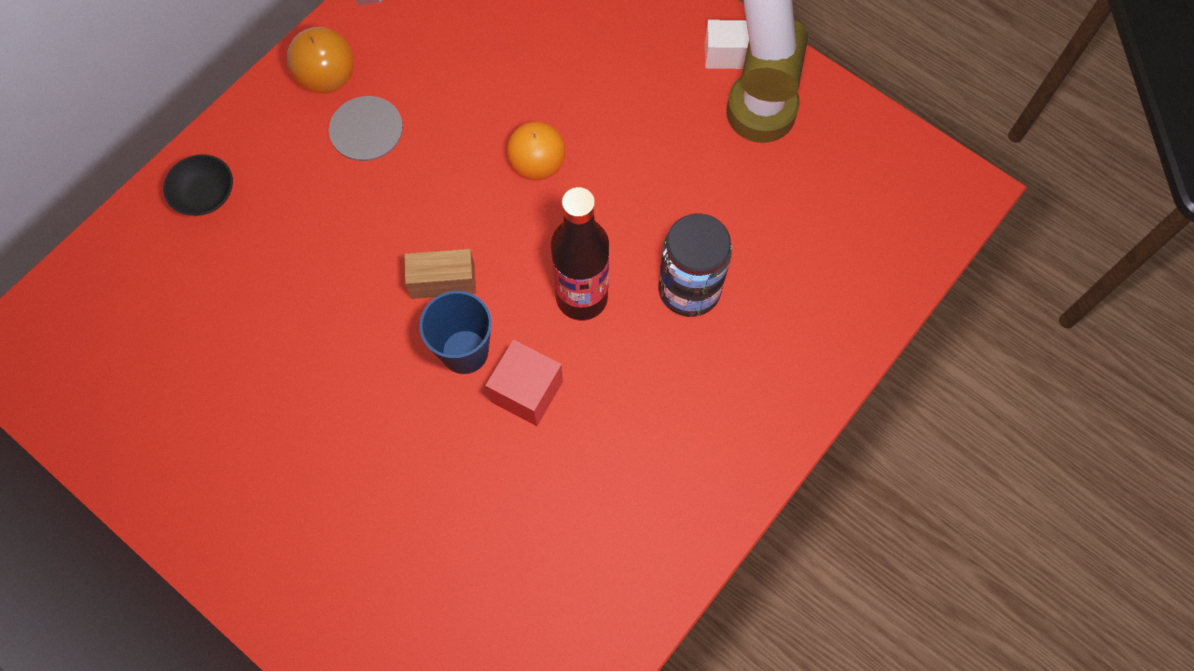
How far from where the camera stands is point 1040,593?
5.855 ft

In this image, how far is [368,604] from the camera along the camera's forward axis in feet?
3.709

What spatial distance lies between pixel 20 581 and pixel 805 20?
1.848m

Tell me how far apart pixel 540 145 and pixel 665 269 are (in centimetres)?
21.8

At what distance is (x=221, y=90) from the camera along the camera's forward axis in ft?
5.911

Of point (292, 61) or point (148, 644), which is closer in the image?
point (148, 644)

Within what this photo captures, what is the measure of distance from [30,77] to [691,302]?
954mm

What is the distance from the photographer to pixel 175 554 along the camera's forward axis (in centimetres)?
114.9

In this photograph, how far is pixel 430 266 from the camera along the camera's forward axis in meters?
1.215

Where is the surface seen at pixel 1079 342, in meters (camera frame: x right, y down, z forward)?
(0.853, 0.012, 1.938)

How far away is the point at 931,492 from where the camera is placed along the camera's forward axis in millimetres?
1844

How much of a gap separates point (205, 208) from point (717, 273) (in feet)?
1.997

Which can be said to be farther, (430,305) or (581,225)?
(430,305)

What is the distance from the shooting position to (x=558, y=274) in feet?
3.763

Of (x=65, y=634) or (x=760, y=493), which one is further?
(x=760, y=493)

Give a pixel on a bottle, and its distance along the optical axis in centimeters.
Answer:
(580, 258), 109.8 centimeters

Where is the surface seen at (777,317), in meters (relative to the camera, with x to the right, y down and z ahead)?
(0.204, -0.021, 1.242)

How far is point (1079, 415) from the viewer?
189.1 cm

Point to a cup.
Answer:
(457, 330)
